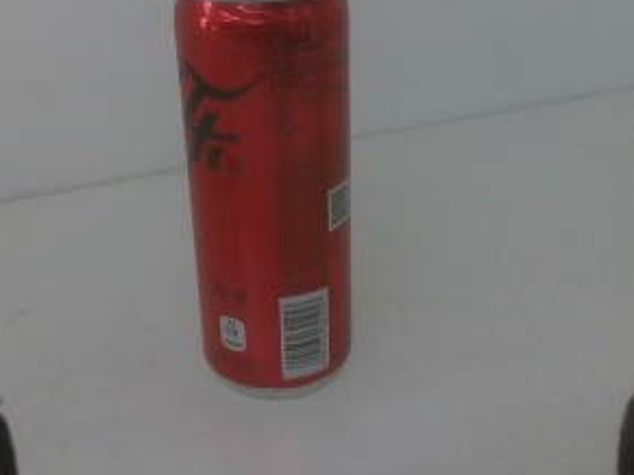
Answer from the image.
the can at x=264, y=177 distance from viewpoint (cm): 30.6
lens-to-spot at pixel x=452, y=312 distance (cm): 40.5
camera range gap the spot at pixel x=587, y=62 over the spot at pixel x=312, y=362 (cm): 25.5
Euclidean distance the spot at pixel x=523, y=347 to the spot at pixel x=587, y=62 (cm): 27.8
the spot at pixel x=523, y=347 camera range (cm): 38.3
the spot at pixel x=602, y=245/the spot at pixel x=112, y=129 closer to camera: spot at pixel x=602, y=245
